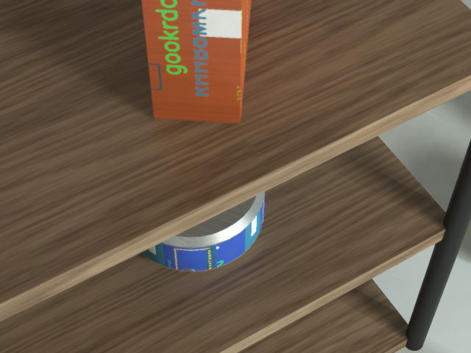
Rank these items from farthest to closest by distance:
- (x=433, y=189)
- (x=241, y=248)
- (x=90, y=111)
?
(x=433, y=189), (x=241, y=248), (x=90, y=111)

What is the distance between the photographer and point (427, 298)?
624mm

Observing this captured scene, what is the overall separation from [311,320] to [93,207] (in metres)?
0.34

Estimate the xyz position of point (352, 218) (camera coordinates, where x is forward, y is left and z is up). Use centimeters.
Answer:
(56.3, -7.1, -2.6)

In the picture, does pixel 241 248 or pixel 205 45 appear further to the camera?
pixel 241 248

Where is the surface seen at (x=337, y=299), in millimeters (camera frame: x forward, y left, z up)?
(698, -77, -93)

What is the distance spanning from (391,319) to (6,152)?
0.38m

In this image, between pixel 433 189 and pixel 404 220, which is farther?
pixel 433 189

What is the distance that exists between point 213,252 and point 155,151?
0.13 m

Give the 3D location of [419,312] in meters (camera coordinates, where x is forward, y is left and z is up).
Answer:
(0.643, -0.128, -0.095)

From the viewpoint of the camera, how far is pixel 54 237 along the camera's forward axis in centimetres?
37.8

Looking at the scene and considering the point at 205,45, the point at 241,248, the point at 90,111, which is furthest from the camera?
the point at 241,248

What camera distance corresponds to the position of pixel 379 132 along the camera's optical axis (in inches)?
16.72

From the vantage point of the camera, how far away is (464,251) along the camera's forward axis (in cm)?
73.8

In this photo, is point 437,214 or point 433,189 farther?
point 433,189

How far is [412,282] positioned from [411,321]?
66mm

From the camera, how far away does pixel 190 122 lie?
41.4cm

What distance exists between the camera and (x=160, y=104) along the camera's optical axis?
0.41m

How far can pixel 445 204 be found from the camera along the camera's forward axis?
0.77 metres

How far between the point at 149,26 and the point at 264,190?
0.09 metres

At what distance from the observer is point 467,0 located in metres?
0.91

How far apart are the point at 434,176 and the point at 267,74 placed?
15.18 inches

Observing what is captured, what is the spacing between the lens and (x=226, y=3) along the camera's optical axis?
355 millimetres
